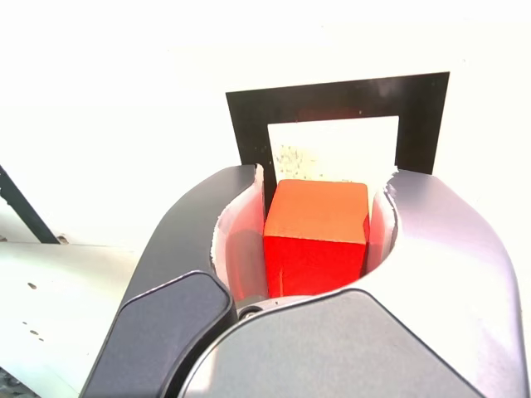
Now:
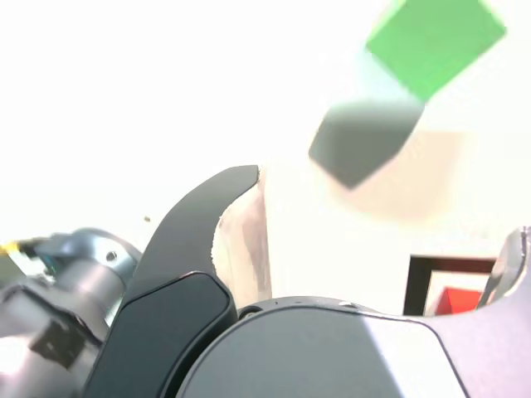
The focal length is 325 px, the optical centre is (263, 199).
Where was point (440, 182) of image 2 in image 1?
out of view
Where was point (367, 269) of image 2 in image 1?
[183, 133]
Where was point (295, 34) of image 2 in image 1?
out of view
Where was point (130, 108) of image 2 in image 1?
out of view
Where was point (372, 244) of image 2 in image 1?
[170, 75]
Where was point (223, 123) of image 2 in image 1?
out of view
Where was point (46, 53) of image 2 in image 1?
out of view
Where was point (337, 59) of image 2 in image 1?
out of view
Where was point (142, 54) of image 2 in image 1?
out of view
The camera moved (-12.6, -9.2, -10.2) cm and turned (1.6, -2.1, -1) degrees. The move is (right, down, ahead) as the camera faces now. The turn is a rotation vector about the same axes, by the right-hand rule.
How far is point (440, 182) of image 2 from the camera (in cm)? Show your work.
Match in image 1: out of view, so can't triangulate
Estimated depth ≈ 21.7 cm
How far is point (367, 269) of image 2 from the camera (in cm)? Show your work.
Match in image 1: (183, 133)
Lens distortion: small
Without the rotation = (183, 133) rotated by (-1.6, 2.1, 1) degrees = (197, 142)
Parallax in x = 197 - 367 = -170 px
Pixels from centre = 197 - 263 = -66 px
Depth = (focal length * move right - pixels from centre * move ahead) / parallax = (325 * (-12.6) - (-66) * (-10.2)) / (-170) = (-4095 - 673.2) / (-170) = -4768.2 / (-170) = 28.0 cm
